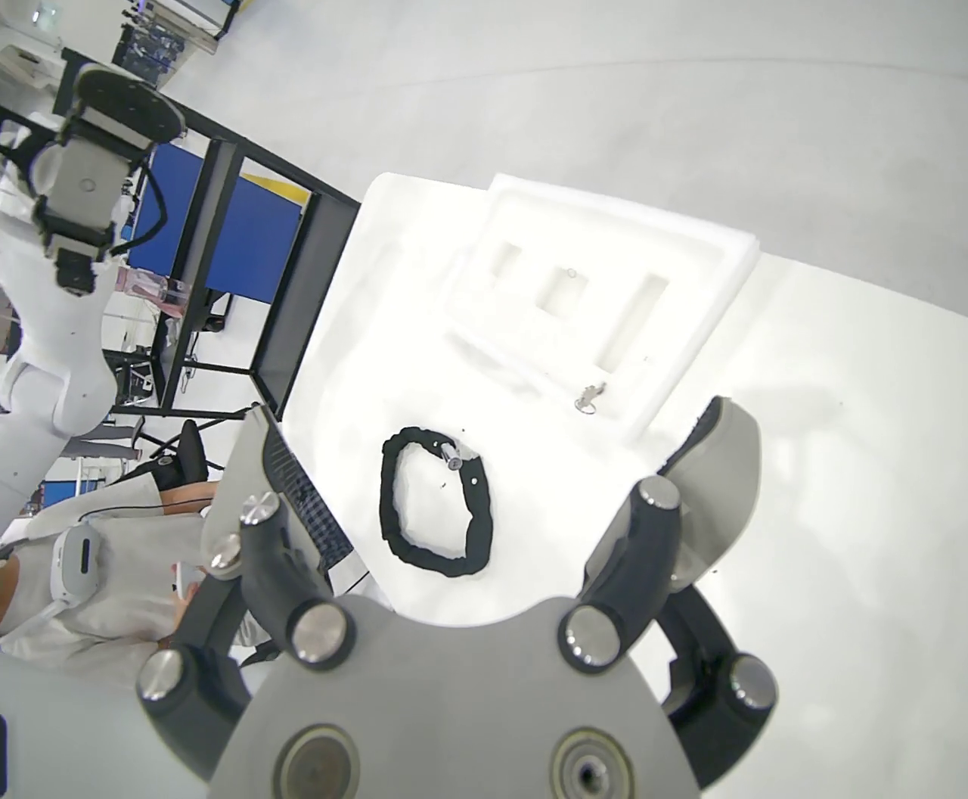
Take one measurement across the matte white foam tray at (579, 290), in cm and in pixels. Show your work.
Physical span ≈ 20.7 cm
Opposite edges: (533, 386), (634, 203)
Span in the image = √((634 − 533)² + (386 − 203)²) = 209 px
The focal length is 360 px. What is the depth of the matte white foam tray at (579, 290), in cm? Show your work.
Depth = focal length × physical span ÷ span in the image = 360 × 20.7 ÷ 209 = 35.7 cm
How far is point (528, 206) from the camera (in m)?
0.423
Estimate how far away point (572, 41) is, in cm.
117.5
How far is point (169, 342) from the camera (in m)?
1.072
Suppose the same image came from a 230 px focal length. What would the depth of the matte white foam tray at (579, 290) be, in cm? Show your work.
Depth = focal length × physical span ÷ span in the image = 230 × 20.7 ÷ 209 = 22.8 cm
